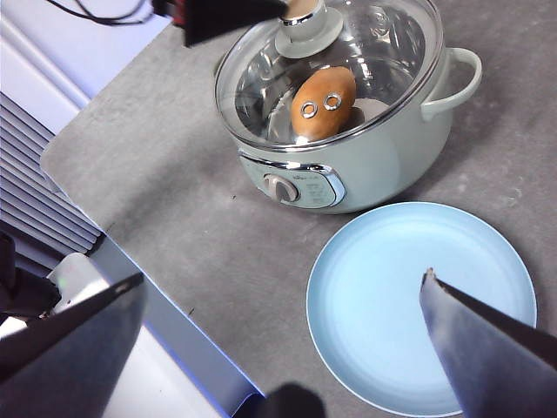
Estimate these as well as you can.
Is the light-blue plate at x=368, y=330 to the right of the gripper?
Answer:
Yep.
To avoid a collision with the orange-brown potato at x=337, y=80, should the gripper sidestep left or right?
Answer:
left
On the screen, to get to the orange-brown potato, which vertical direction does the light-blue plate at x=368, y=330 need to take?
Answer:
up
